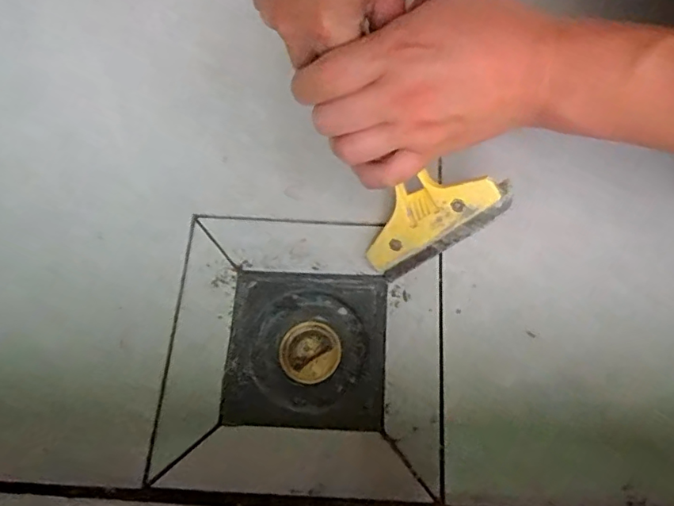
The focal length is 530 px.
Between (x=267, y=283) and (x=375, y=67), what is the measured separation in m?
0.16

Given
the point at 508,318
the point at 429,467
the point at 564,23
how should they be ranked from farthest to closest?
the point at 508,318 > the point at 429,467 > the point at 564,23

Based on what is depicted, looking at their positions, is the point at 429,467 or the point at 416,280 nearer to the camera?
the point at 429,467

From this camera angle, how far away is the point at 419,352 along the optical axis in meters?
0.34

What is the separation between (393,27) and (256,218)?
16.5cm

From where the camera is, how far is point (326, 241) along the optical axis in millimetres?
368

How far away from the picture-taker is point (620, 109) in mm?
247

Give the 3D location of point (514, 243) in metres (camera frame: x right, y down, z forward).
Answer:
(0.122, -0.006, 0.357)

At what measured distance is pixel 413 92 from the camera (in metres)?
0.28

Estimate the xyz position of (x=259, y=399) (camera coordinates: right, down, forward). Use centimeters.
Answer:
(-5.0, 9.4, 34.1)

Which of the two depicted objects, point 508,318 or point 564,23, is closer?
point 564,23

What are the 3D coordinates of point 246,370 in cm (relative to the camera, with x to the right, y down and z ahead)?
(-5.8, 7.6, 34.4)

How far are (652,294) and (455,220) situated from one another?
15.6 centimetres

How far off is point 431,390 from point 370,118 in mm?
169

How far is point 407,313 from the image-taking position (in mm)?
347

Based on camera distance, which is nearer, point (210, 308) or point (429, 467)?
point (429, 467)

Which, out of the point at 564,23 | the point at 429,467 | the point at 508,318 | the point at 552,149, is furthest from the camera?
the point at 552,149

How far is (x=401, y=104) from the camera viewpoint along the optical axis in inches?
11.20

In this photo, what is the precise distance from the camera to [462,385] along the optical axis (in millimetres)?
326

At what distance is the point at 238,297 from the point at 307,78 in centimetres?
15.5

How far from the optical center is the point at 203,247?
0.37 metres

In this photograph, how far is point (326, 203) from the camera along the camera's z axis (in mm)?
373

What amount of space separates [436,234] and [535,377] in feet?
0.36
